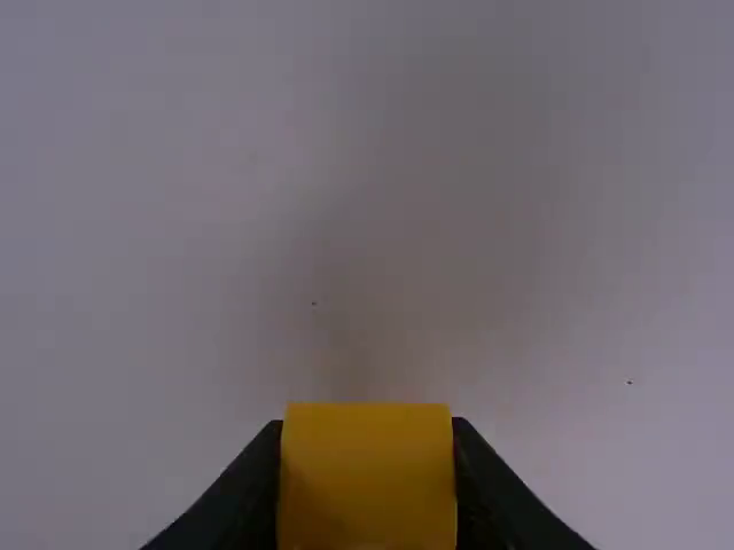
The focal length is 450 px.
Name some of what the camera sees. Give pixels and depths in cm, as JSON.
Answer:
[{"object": "gripped yellow block", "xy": [367, 474], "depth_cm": 7.9}]

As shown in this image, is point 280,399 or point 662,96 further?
point 280,399

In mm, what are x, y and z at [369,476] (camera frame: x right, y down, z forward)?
(0, 34, 79)

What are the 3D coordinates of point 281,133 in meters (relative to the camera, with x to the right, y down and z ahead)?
(-0.019, -0.033, 0.100)

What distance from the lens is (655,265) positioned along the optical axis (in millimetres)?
108

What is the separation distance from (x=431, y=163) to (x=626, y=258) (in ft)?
0.174

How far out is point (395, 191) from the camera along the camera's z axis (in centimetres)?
10.4

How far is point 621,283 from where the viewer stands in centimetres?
11.1

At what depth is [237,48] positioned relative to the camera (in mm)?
94

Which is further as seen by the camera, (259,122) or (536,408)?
(536,408)

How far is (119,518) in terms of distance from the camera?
151 millimetres

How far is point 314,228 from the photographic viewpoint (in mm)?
109

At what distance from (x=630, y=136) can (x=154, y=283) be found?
0.119 metres

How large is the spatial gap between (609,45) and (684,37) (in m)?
0.014

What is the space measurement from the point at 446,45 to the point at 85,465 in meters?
0.159

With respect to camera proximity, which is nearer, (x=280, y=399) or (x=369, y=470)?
(x=369, y=470)

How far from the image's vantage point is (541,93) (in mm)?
95

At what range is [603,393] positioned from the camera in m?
0.123
